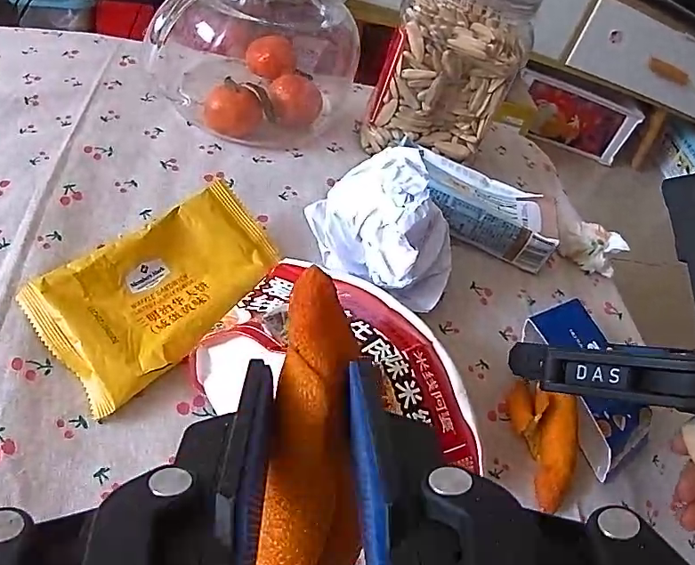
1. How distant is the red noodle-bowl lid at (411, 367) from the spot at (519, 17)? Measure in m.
Roughly 0.237 m.
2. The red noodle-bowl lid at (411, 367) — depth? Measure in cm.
I'd say 23.6 cm.
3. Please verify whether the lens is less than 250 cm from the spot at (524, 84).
Yes.
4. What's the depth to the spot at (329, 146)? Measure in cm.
Around 38.3 cm.
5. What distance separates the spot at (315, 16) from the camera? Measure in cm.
Roughly 32.0 cm.
